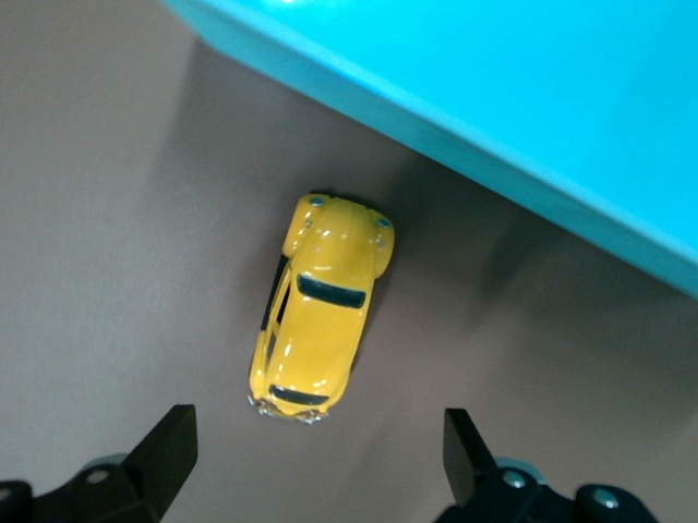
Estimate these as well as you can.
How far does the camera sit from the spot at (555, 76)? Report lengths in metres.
0.201 m.
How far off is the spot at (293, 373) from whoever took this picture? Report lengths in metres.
Maybe 0.183 m.
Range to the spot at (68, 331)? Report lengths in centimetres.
19.3 cm from the camera.
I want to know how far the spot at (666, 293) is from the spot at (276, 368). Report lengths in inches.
Roughly 8.6 in in a straight line.
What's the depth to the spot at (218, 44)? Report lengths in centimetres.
Looks like 17.0 cm.
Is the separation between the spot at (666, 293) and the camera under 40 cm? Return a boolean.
true
